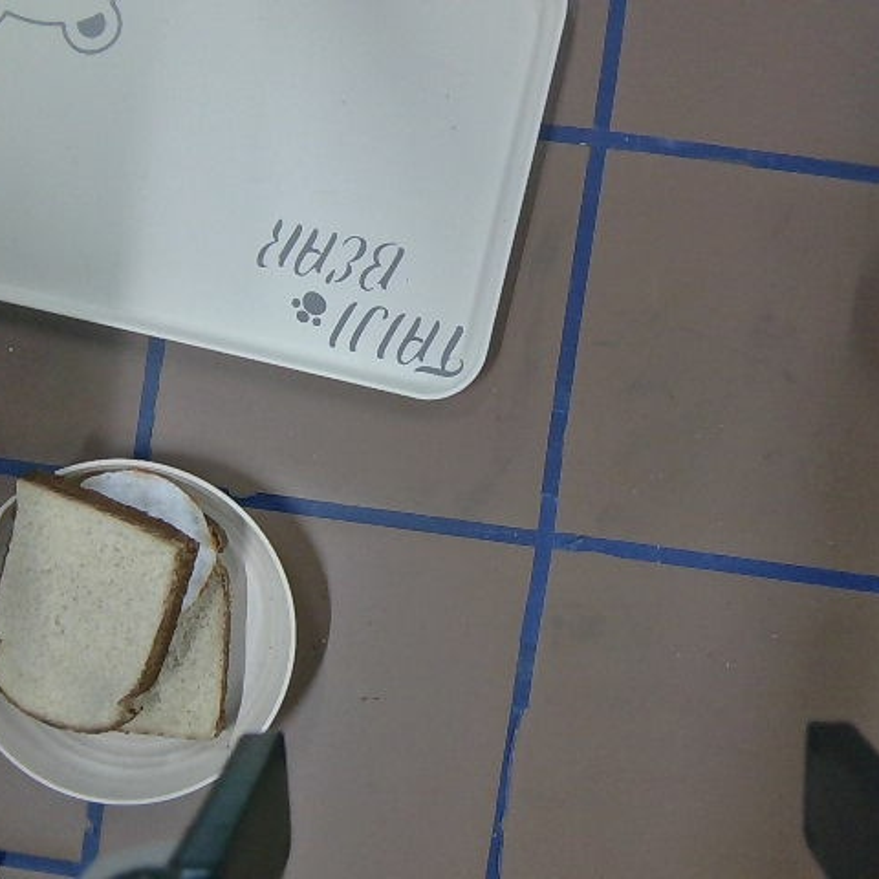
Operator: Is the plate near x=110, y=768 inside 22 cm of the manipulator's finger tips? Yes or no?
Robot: No.
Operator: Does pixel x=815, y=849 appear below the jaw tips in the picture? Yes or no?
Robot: Yes.
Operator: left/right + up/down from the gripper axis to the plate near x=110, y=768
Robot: Left 23.3 cm, down 17.0 cm.
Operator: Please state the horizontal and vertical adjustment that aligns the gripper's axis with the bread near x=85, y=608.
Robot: Left 23.1 cm, down 6.4 cm.
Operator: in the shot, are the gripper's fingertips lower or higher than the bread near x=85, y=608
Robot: Lower.
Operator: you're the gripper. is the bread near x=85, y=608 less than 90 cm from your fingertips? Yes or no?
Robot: Yes.
